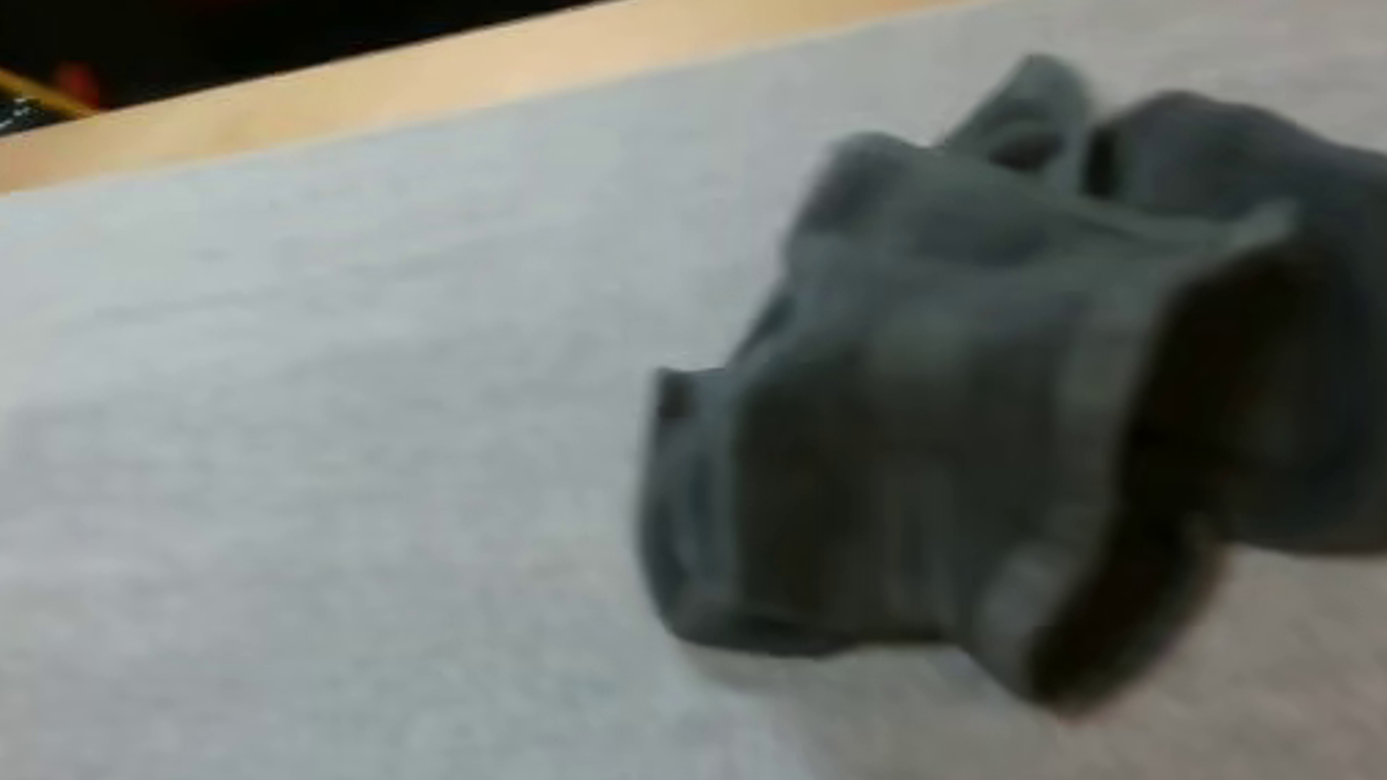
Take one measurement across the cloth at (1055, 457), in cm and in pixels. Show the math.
Actual span ≈ 16.8 cm
Opposite edges: (1017, 692), (1111, 122)
Span in the image = sqrt((1111 - 1017)^2 + (692 - 122)^2) = 578 px
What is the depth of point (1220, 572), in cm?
44.0
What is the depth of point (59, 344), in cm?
74.3
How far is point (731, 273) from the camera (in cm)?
57.3
